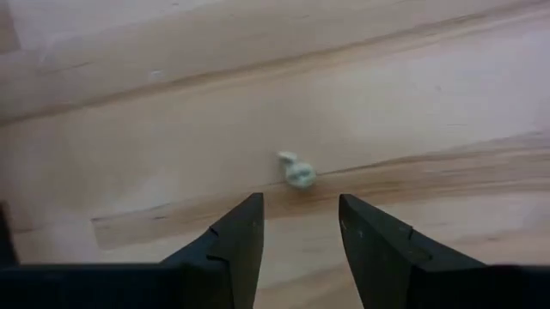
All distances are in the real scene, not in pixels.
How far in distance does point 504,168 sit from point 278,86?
0.362 ft

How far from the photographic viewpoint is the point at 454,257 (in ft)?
0.199

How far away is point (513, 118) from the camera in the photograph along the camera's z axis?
0.404 feet

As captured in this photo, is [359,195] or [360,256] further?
[359,195]

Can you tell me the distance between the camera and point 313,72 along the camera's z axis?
0.414ft

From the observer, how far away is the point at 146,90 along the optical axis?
0.132 m

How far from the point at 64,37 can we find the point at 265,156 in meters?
0.111

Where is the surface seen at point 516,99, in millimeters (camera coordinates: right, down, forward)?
(106, -26, 122)

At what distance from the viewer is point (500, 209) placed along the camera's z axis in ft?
0.419

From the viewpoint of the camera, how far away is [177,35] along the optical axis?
0.128 metres

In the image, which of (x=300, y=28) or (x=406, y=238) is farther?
(x=300, y=28)

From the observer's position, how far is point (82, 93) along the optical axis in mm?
134

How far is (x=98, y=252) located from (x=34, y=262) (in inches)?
1.41

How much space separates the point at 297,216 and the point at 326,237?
1.7cm

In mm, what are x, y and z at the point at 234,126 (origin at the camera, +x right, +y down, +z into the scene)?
(-20, -14, 131)

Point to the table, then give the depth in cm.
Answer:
[447,102], 12.4 cm

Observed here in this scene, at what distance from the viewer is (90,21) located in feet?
0.425

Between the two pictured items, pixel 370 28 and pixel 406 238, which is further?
pixel 370 28
